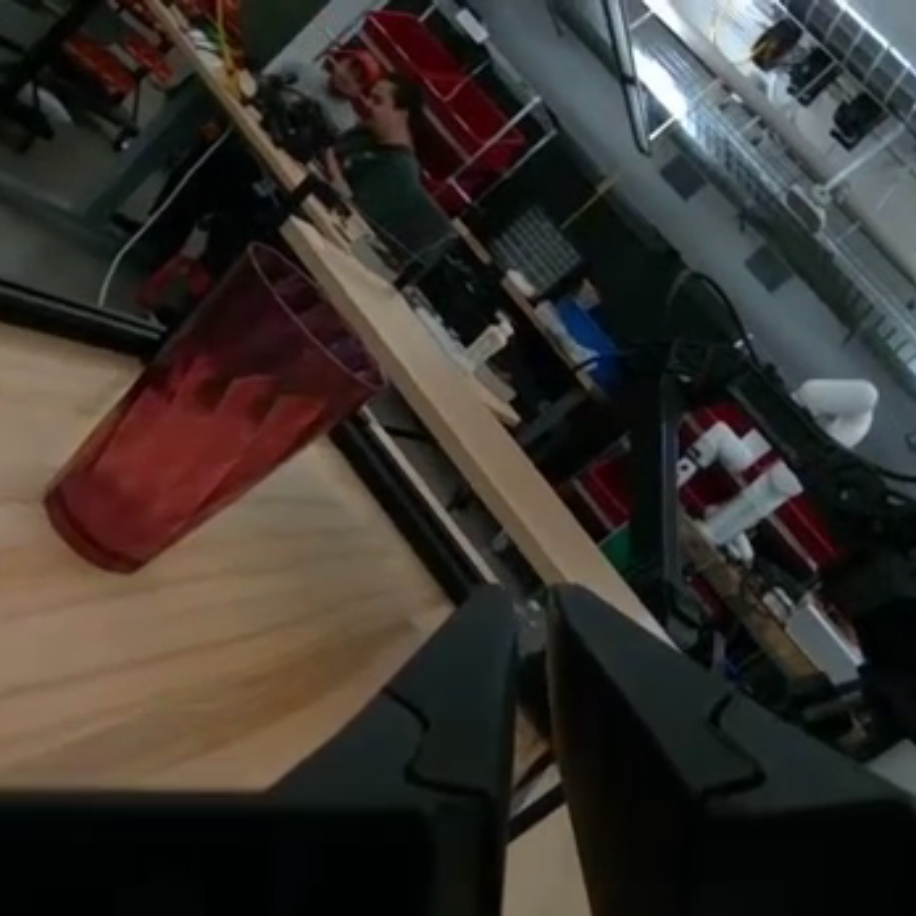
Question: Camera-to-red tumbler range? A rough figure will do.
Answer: 38 centimeters

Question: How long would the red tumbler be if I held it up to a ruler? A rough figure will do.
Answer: 17 centimeters

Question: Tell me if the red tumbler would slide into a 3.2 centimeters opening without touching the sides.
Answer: no

